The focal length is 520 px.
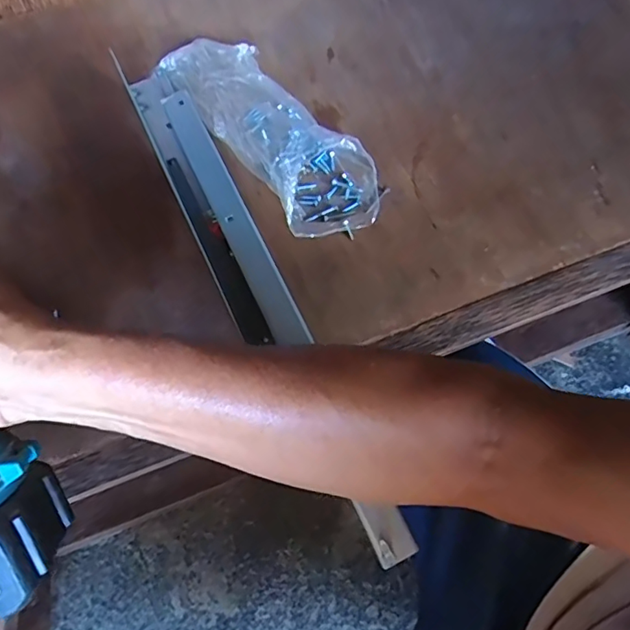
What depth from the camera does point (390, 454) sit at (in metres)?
0.275

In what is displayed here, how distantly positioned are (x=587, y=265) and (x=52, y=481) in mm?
436

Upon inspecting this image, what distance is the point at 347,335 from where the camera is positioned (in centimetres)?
42.8

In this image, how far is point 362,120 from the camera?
0.505m

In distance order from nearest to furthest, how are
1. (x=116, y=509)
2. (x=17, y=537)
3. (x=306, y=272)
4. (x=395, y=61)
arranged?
(x=17, y=537)
(x=306, y=272)
(x=395, y=61)
(x=116, y=509)

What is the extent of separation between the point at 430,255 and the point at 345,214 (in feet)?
0.274

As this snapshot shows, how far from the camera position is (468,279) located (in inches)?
17.58

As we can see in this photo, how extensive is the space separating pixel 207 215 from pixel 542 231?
296 mm

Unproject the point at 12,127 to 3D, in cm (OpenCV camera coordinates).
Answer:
(-29.3, -18.2, 50.3)

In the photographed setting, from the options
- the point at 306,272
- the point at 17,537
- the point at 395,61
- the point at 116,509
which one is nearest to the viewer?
the point at 17,537

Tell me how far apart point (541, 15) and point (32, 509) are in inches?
24.93

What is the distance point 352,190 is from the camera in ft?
1.540

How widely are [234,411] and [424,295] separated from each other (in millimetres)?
232

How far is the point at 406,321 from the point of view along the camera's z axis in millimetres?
431

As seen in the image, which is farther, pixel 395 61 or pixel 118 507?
pixel 118 507

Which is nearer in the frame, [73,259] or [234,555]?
[73,259]

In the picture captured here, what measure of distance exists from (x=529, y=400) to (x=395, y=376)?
0.072m

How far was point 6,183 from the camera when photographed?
1.567 feet

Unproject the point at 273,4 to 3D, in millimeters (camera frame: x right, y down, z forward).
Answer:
(-45, -339, 566)

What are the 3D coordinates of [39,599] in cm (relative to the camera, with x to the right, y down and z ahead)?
(-31.7, 32.8, 59.7)

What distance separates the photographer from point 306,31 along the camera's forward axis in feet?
1.798

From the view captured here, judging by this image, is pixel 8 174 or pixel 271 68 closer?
pixel 8 174

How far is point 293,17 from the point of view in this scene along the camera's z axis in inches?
21.87
